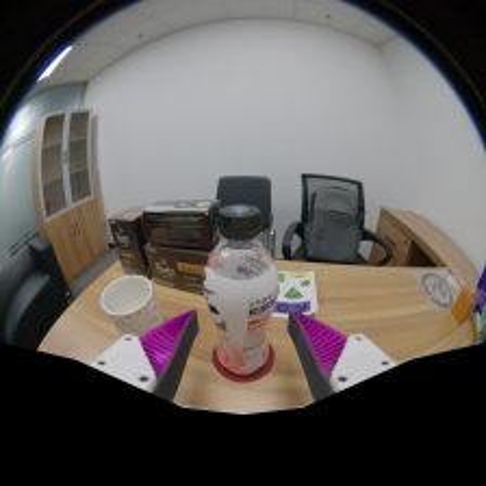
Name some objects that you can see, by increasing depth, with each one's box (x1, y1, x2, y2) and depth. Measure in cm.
- plastic bottle: [204, 204, 280, 375], 13.3 cm
- red round coaster: [213, 345, 276, 382], 22.1 cm
- white speckled cup: [100, 276, 165, 336], 27.8 cm
- black cardboard box: [143, 200, 219, 250], 30.1 cm
- black cardboard box: [108, 206, 150, 278], 34.1 cm
- black cardboard box: [145, 243, 210, 295], 34.3 cm
- white paper card: [273, 271, 319, 319], 35.4 cm
- gray backpack: [304, 184, 364, 263], 94.5 cm
- black office chair: [282, 174, 393, 265], 94.7 cm
- black office chair: [217, 176, 276, 256], 126.5 cm

